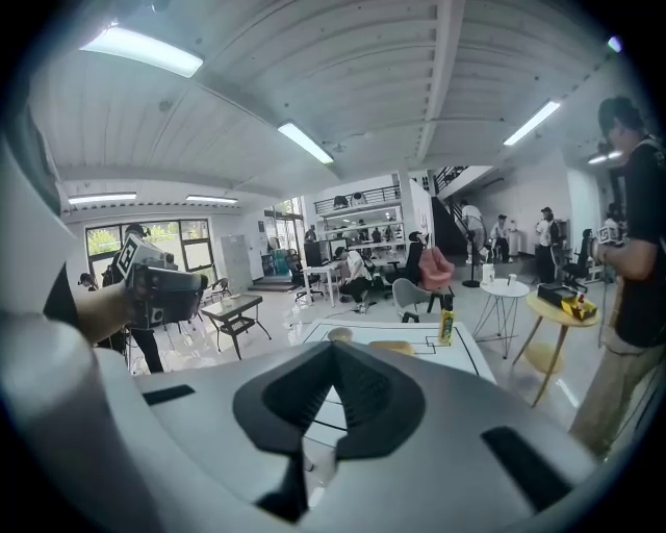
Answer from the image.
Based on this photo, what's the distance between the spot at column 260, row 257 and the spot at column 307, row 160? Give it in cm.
391.5
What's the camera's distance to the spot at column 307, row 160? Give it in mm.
2717
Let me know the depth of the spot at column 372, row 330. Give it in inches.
28.2
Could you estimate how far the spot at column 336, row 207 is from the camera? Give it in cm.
349.3
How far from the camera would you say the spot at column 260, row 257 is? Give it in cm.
545.8
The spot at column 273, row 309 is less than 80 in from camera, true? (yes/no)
No.
